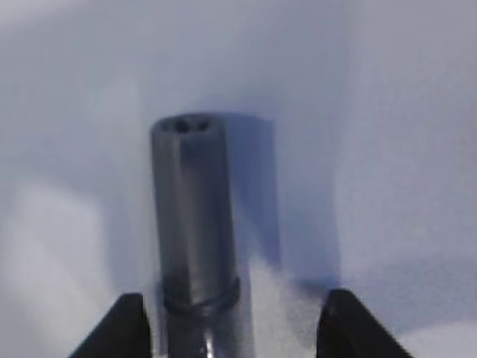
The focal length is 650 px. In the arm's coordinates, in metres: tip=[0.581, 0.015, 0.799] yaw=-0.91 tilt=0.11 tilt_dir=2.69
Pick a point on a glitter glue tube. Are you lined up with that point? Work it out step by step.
Glitter glue tube: pixel (203, 334)
Spot straight below the gripper: (230, 311)
Error right in the picture ~ -0.003 m
Error up in the picture ~ 0.006 m, ignoring height (the point only appears below the landing spot because of the viewpoint)
Picture right, in the arm's axes = (cos(yaw), sin(yaw)) = (cos(-0.91), sin(-0.91)) = (0.614, -0.790)
Picture up, in the arm's axes = (-sin(yaw), cos(yaw)) = (0.790, 0.614)
Move = error right * picture right + error up * picture up = -0.003 * (0.614, -0.790) + 0.006 * (0.790, 0.614) = (0.003, 0.006) m
Goal = tip + move = (0.581, 0.015) + (0.003, 0.006) = (0.584, 0.021) m
Distance to move = sqrt(0.003**2 + 0.006**2) = 0.007 m
Lined up (within 0.02 m)? 0.007 < 0.02, so yes
